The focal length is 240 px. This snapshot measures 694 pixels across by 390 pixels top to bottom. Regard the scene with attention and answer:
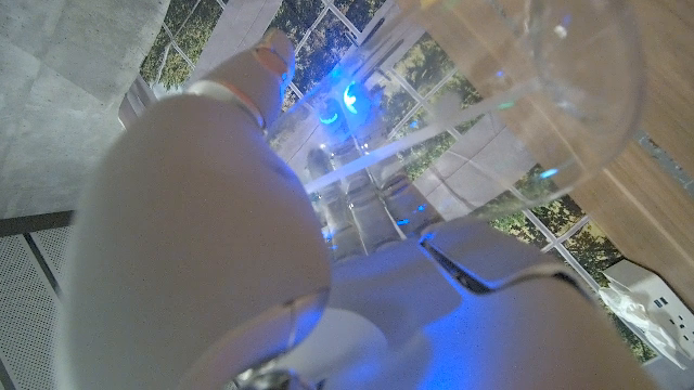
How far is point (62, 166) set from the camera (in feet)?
3.241

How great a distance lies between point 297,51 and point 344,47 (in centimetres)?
13.4

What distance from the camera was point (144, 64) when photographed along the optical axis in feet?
2.861

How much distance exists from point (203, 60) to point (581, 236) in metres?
1.076

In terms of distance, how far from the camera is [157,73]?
85.0 cm

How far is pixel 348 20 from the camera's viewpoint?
1.964ft

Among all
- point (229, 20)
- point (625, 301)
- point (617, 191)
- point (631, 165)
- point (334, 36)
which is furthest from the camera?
point (229, 20)

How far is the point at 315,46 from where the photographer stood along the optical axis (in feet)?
2.080

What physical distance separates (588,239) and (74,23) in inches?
55.47

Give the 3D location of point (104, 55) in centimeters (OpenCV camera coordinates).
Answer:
(-79.8, -44.9, 81.9)

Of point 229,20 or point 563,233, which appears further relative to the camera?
point 229,20

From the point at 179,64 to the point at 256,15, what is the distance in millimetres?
327

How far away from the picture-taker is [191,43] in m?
0.787

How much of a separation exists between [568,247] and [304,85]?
696 mm

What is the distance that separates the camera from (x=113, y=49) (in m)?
0.820

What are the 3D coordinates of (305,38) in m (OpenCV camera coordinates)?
(-0.096, -0.395, 0.643)

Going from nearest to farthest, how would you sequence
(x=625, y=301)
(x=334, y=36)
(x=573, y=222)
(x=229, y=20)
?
(x=625, y=301) → (x=573, y=222) → (x=334, y=36) → (x=229, y=20)

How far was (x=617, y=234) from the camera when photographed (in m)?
0.432

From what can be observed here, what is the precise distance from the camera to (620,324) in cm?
47.7

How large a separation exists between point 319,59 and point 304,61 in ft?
0.148

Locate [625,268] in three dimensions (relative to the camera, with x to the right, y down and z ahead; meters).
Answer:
(0.526, 0.115, 0.451)

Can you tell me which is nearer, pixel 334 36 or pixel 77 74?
pixel 334 36

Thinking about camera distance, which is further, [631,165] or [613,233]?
[613,233]
